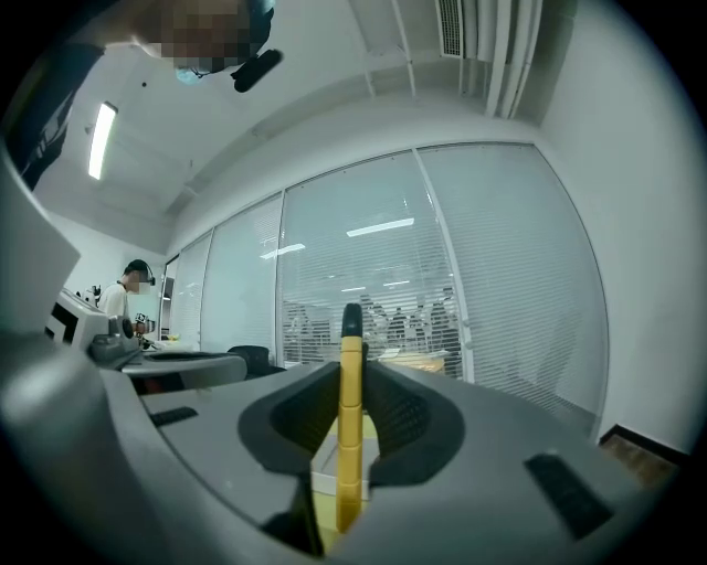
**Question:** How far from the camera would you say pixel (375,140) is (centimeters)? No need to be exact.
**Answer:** It's 108 cm away.

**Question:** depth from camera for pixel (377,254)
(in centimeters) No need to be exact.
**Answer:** It's roughly 89 cm from the lens.

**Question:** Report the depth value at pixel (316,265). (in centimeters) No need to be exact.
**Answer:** The camera is 100 cm from pixel (316,265).

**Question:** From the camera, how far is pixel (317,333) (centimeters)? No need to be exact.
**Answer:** Depth: 92 cm.

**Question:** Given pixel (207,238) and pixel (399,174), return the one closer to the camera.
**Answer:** Closer: pixel (399,174)

